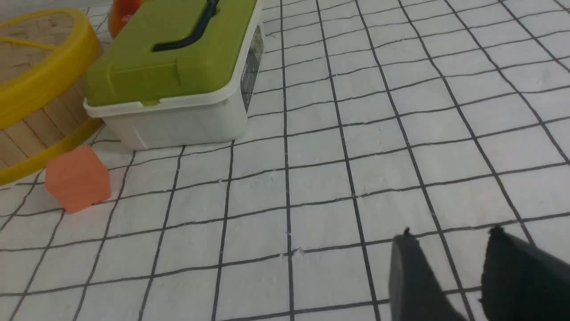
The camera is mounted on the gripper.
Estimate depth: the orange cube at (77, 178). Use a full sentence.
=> The orange cube at (77, 178) is at a depth of 33.2 cm.
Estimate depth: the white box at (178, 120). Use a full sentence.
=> The white box at (178, 120) is at a depth of 35.3 cm.
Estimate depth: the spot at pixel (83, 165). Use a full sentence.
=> The spot at pixel (83, 165) is at a depth of 33.4 cm.
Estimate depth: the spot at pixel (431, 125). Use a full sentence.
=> The spot at pixel (431, 125) is at a depth of 34.0 cm.
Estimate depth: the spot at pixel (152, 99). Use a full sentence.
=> The spot at pixel (152, 99) is at a depth of 32.9 cm.
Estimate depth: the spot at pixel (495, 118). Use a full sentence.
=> The spot at pixel (495, 118) is at a depth of 33.3 cm.
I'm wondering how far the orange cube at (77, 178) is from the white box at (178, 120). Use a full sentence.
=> Taking depth into account, the white box at (178, 120) and the orange cube at (77, 178) are 9.3 cm apart.
